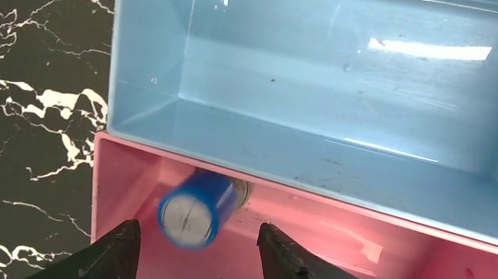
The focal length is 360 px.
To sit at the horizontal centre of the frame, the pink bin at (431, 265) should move left.
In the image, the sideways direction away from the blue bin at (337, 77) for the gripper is left.
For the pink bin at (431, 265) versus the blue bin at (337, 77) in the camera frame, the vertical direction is down.
